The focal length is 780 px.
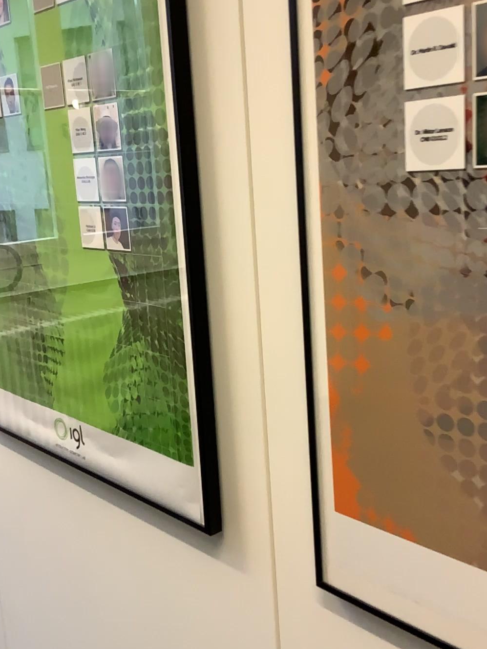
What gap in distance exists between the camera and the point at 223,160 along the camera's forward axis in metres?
1.13

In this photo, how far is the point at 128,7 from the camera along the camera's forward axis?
120 centimetres

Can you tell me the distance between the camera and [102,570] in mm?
1683

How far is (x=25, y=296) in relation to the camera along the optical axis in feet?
5.40

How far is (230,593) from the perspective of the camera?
1335mm

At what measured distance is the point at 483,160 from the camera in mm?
800

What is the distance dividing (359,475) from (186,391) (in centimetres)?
34

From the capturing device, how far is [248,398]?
120 centimetres

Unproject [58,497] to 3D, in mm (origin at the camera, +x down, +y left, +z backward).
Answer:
(392, 419, -1773)

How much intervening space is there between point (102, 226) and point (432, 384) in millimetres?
700

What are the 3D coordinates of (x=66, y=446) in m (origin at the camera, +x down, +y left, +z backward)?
(0.26, 0.37, -1.64)

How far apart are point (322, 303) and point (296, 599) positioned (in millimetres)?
481

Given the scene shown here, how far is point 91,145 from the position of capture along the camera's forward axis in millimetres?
1346

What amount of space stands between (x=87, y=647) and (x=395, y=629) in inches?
39.1

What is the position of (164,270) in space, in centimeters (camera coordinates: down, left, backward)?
(-9, 13, -126)

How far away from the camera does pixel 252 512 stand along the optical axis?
1242 mm

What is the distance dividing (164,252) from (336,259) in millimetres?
365

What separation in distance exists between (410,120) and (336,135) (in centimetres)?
11
